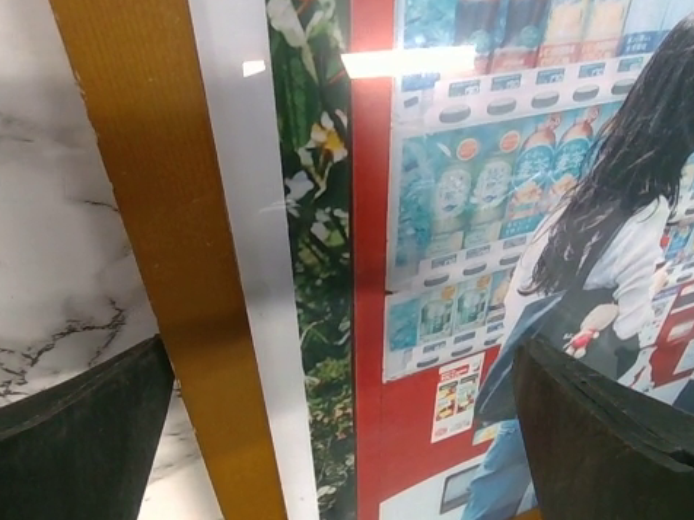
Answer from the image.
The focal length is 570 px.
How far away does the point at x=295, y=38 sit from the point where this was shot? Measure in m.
approx. 0.111 m

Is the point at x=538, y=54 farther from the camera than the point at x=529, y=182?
no

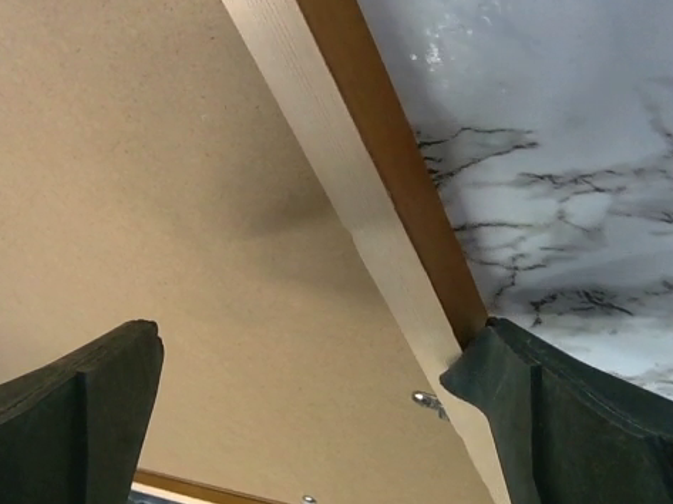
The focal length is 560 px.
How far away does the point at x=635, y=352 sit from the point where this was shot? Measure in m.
approx. 0.146 m

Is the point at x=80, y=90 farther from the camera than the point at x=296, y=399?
no

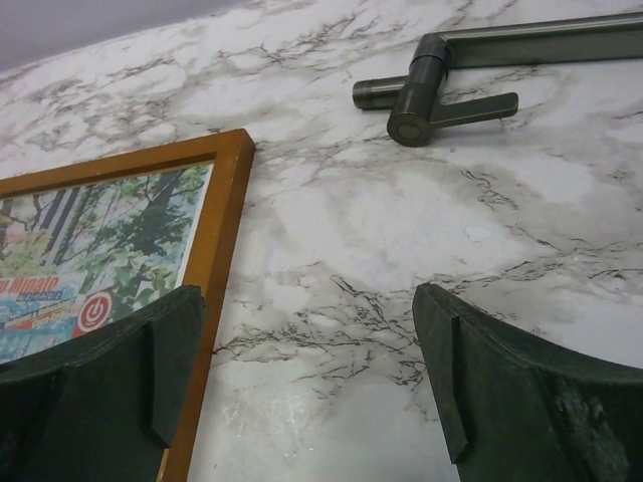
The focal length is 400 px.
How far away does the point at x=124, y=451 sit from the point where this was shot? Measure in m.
approx. 0.091 m

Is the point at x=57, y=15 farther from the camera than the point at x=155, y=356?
yes

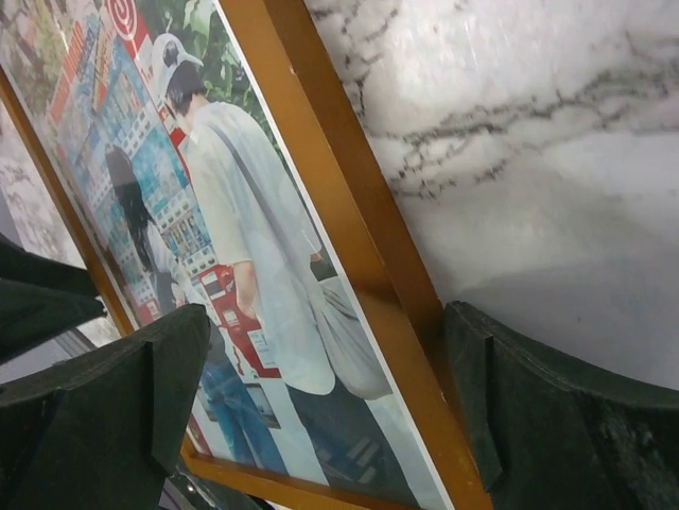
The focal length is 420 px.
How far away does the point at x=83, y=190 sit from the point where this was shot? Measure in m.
approx. 0.336 m

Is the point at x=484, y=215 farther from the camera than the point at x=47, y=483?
yes

